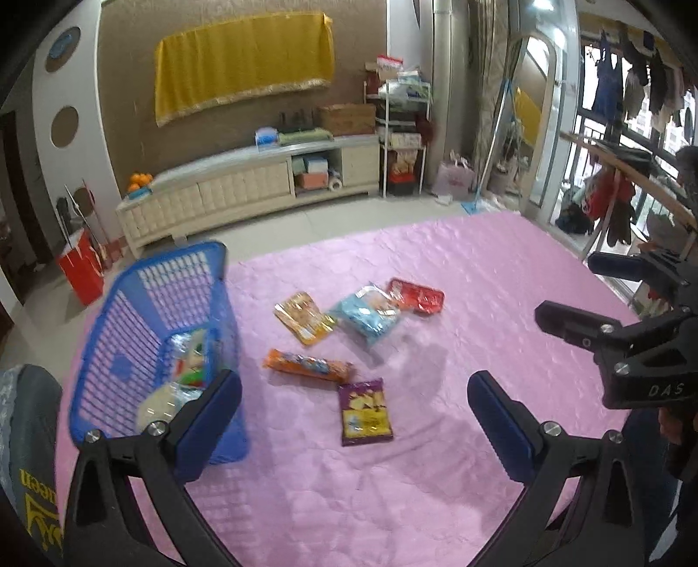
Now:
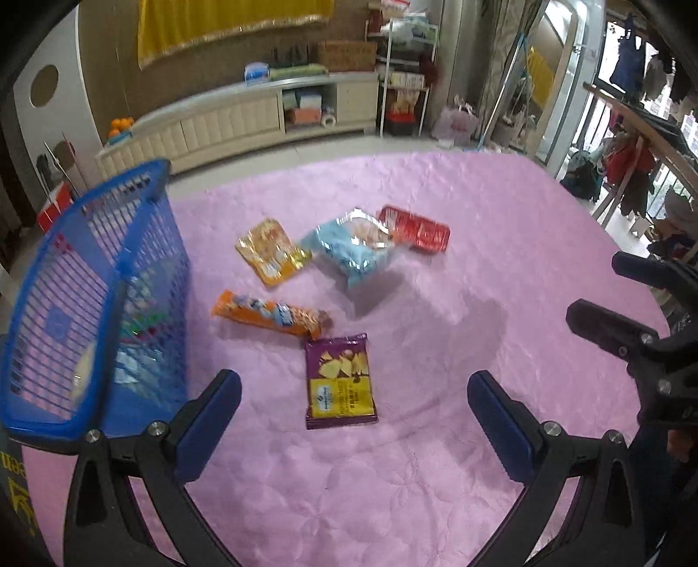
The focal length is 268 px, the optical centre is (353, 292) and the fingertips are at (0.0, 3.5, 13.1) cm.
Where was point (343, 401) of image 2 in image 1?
[368, 425]
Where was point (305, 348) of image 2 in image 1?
[337, 389]
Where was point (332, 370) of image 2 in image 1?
[359, 404]
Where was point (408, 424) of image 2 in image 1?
[416, 440]
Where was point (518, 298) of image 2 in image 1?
[501, 343]
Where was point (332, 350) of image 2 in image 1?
[357, 390]
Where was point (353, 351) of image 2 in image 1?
[373, 390]
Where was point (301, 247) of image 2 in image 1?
[329, 315]
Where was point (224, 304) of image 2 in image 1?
[274, 359]
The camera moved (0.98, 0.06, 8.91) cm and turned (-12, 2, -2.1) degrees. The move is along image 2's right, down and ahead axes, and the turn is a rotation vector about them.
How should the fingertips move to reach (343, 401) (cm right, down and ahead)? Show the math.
Same point in image 1: (368, 425)
Lens distortion: too large to triangulate
Estimated depth ≈ 19.5 cm
Right of the camera ≈ -0.8 cm
Down from the camera ≈ 8.4 cm
From the fingertips = (right, down, depth) - fingertips = (-0.8, 8.4, 19.5) - (0.0, 3.5, 13.1) = (-0.8, 4.9, 6.4) cm
Between the fingers? no
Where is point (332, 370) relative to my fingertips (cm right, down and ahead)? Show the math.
Same point in image 1: (359, 404)
Lens distortion: too large to triangulate
Estimated depth ≈ 20.9 cm
Right of the camera ≈ -1.7 cm
Down from the camera ≈ 6.3 cm
From the fingertips = (right, down, depth) - fingertips = (-1.7, 6.3, 20.9) - (0.0, 3.5, 13.1) = (-1.7, 2.8, 7.8) cm
Between the fingers? no
